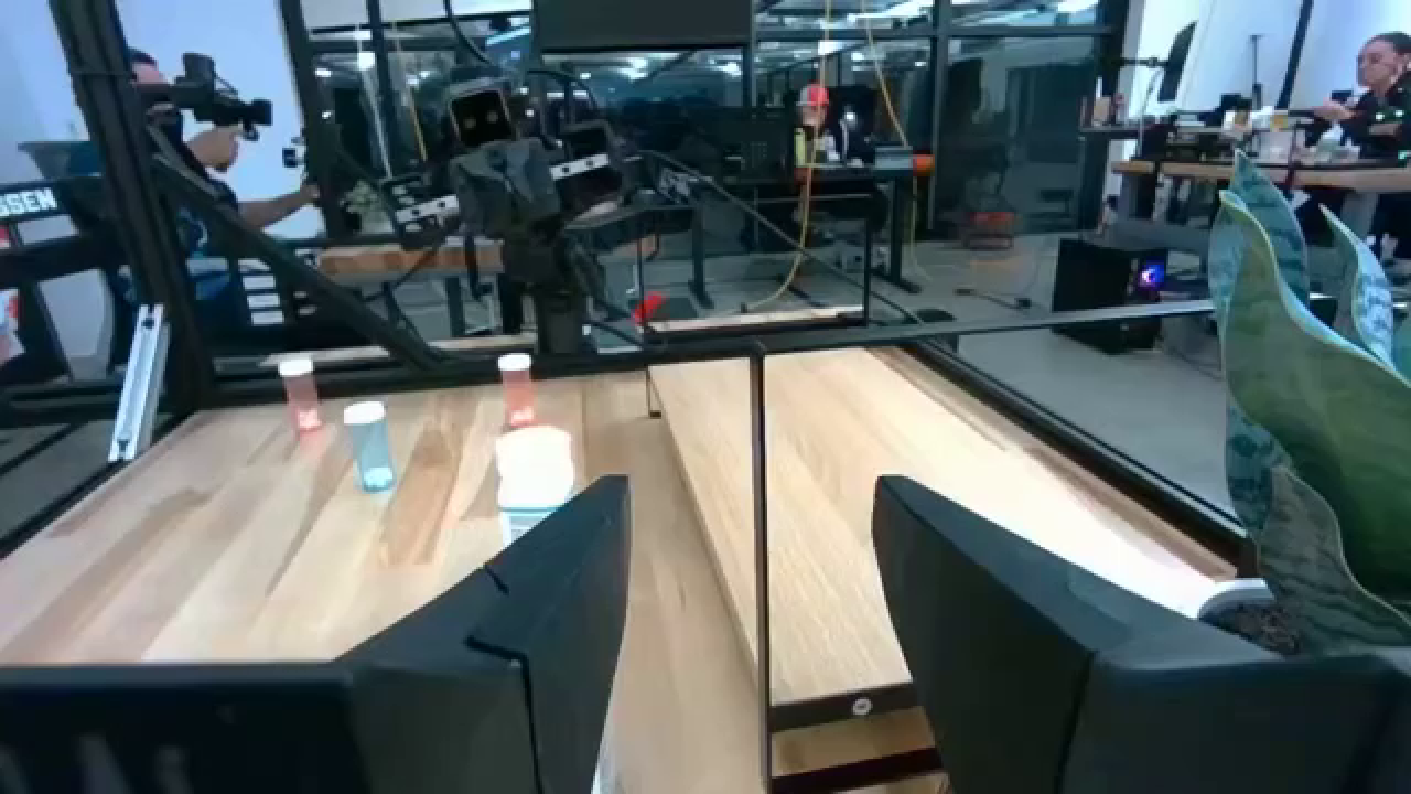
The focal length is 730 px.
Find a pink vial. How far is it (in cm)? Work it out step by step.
Position in the image: (296, 367)
Endpoints: (294, 361), (307, 430)
Span in the image = √((307 − 294)² + (430 − 361)²) = 70 px
Real span ≈ 6.4 cm
Distance from the camera = focal length × real span ÷ span in the image = 730 × 6.4 ÷ 70 = 66.7 cm
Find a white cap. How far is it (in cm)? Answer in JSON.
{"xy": [364, 411], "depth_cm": 52.4}
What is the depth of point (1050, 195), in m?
4.546
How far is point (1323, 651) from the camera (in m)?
0.219
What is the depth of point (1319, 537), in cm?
19.7
